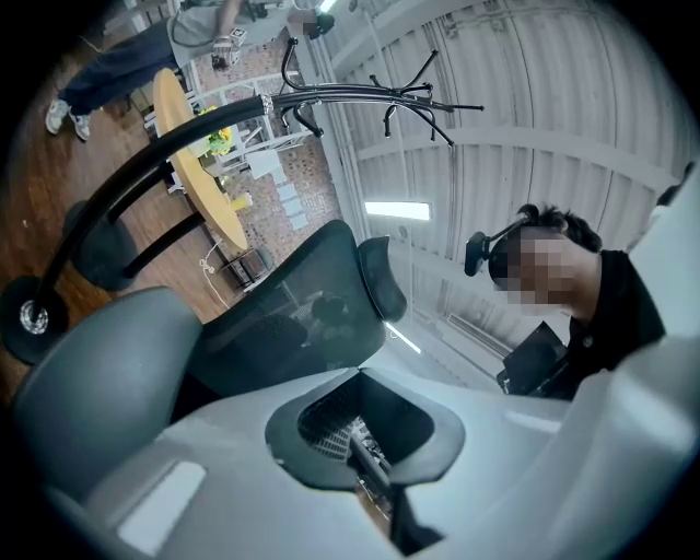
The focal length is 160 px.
Of pixel (308, 195) and pixel (245, 368), the more distant from the viewpoint is pixel (308, 195).
Pixel (440, 342) sits 2.84m from the camera.
The depth gap between pixel (378, 328) and the farther pixel (476, 203) is 0.94m.
Looking at pixel (467, 160) and pixel (369, 292), the camera sits closer to pixel (369, 292).
